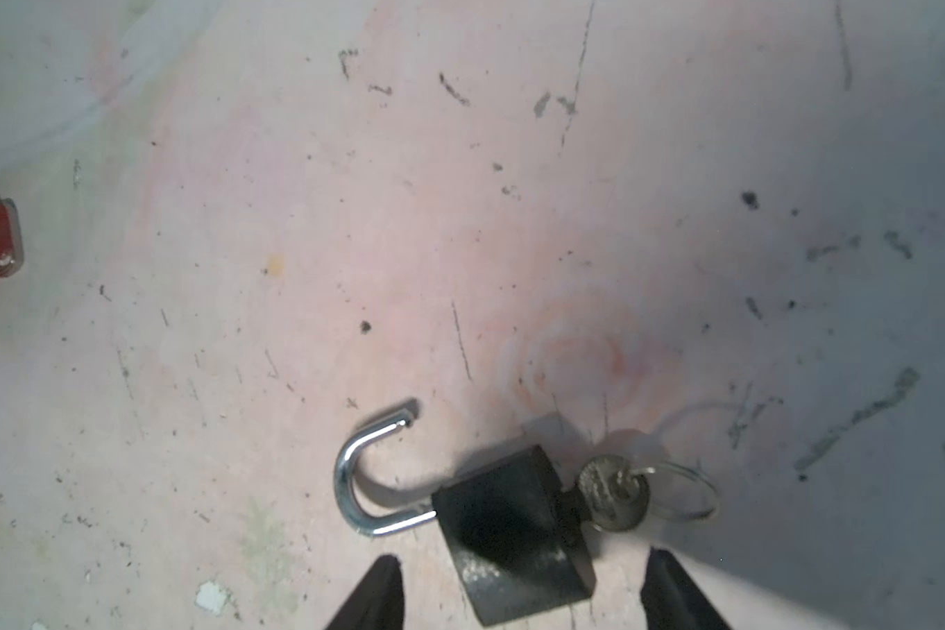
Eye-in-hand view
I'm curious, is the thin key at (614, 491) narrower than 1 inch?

Yep.

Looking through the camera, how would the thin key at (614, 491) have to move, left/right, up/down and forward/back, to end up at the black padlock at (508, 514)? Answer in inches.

0.9 left, 0.2 down and 0.0 back

